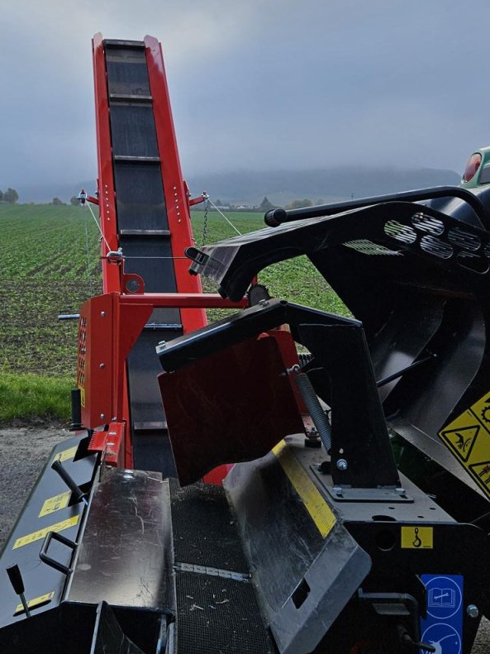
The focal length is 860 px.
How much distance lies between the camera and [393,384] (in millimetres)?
2531

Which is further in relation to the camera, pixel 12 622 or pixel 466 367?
pixel 466 367

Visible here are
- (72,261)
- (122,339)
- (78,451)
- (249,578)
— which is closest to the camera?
(249,578)

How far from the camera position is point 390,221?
78.9 inches

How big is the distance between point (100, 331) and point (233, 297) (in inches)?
83.4

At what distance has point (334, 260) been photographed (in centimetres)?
266

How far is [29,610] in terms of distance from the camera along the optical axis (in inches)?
69.5

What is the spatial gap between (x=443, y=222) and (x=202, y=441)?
2.85ft

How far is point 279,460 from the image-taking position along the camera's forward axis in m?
2.44

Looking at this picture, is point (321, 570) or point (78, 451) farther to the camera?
point (78, 451)

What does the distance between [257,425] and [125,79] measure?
16.2ft

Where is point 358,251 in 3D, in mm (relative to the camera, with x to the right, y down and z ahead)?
(350, -236, 2692)

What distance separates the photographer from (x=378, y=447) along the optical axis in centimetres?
202

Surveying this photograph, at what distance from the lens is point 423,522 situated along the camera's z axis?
189 cm

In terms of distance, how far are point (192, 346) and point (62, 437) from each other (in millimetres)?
5695

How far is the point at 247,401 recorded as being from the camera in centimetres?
238

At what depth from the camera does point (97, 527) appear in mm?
2132

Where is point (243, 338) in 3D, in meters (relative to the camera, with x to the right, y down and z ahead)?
(-0.01, 0.02, 2.04)

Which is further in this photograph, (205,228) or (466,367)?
(205,228)

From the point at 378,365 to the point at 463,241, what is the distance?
27.2 inches

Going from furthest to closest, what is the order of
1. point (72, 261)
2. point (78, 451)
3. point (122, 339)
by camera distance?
point (72, 261), point (122, 339), point (78, 451)

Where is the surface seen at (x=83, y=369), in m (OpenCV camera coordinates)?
(-0.78, 0.20, 4.16)

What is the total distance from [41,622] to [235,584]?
518mm
